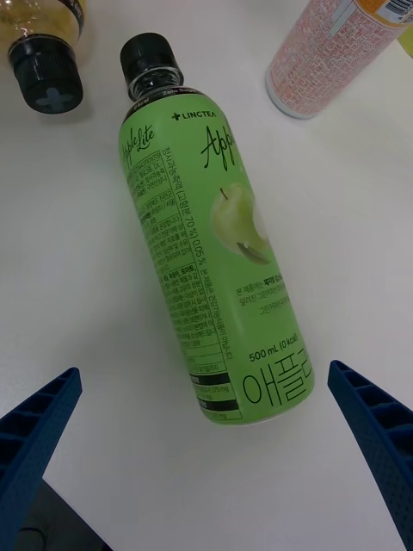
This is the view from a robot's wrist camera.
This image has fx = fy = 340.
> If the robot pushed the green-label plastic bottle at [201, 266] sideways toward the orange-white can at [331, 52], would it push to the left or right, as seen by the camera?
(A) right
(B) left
(A) right
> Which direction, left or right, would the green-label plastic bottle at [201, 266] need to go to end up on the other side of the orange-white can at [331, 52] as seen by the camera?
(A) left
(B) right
(B) right
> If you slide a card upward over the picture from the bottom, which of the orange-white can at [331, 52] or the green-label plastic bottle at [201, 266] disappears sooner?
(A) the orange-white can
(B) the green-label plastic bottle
(B) the green-label plastic bottle
